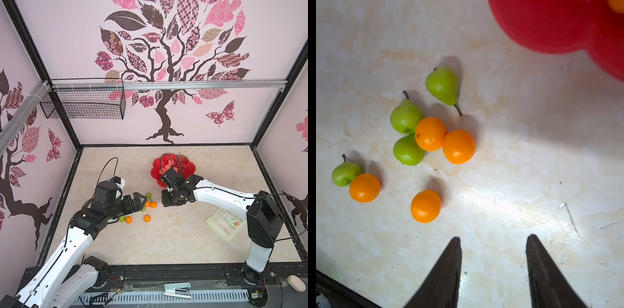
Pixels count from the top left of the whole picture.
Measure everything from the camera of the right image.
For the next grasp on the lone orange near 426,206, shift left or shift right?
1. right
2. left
2. left
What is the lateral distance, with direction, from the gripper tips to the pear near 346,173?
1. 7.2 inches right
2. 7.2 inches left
2. 7.2 inches left
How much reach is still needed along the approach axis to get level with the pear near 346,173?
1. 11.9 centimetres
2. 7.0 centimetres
1. 11.9 centimetres
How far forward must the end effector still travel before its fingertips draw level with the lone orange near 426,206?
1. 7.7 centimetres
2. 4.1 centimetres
1. 7.7 centimetres
